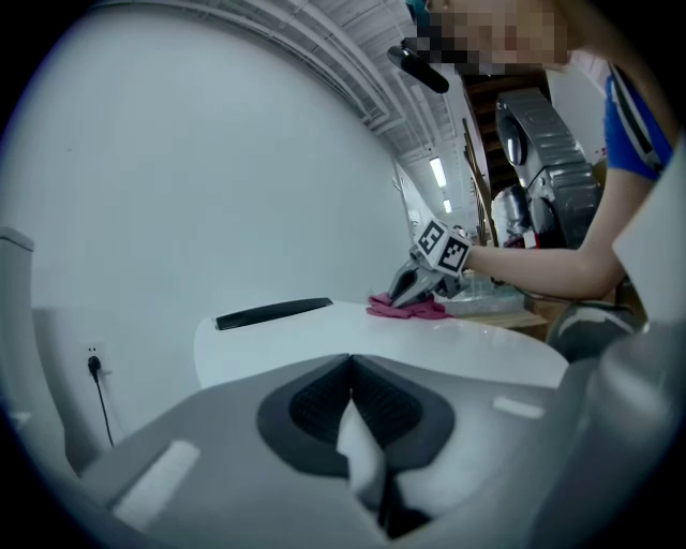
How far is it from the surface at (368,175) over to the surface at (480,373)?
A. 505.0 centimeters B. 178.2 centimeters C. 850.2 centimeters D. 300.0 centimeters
B. 178.2 centimeters
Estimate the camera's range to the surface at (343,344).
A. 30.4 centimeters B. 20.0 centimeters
B. 20.0 centimeters
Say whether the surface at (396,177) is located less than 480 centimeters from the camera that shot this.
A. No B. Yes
B. Yes
